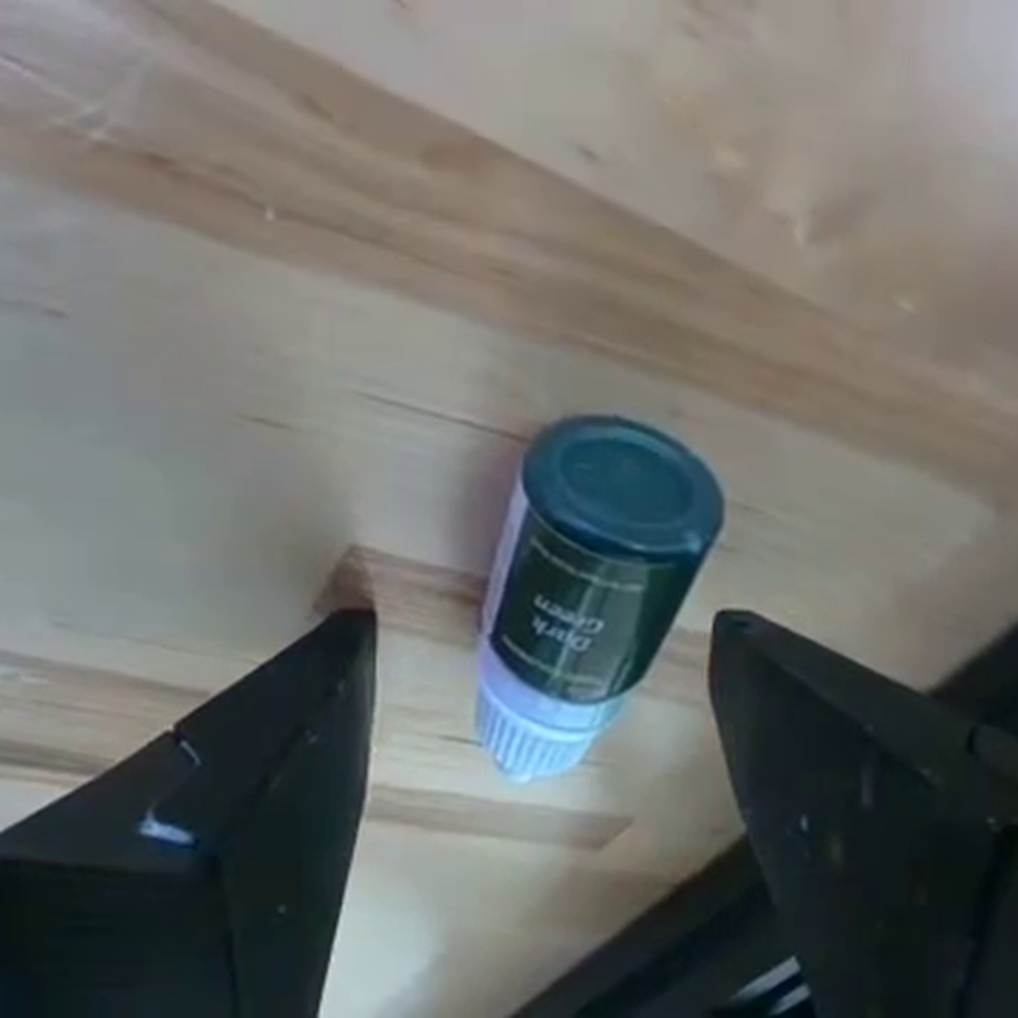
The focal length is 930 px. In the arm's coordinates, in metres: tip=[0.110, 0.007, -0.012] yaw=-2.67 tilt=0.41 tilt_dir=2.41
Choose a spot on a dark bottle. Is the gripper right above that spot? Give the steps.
Dark bottle: at (583, 589)
Where the gripper would land: (564, 663)
Gap right in the image: about -0.003 m
Gap up in the image: about 0.026 m
Image right, in the arm's axes = (cos(yaw), sin(yaw)) = (cos(-2.67), sin(-2.67)) = (-0.891, -0.454)
Image up, in the arm's axes = (-sin(yaw), cos(yaw)) = (0.454, -0.891)
Move = gap right * image right + gap up * image up = -0.003 * (-0.891, -0.454) + 0.026 * (0.454, -0.891) = (0.014, -0.022) m
Target = tip + move = (0.110, 0.007) + (0.014, -0.022) = (0.124, -0.015) m
Length of the move = sqrt(0.014^2 + (-0.022)^2) = 0.026 m
Lined up (within 0.02 m)? 0.026 >= 0.02, so no
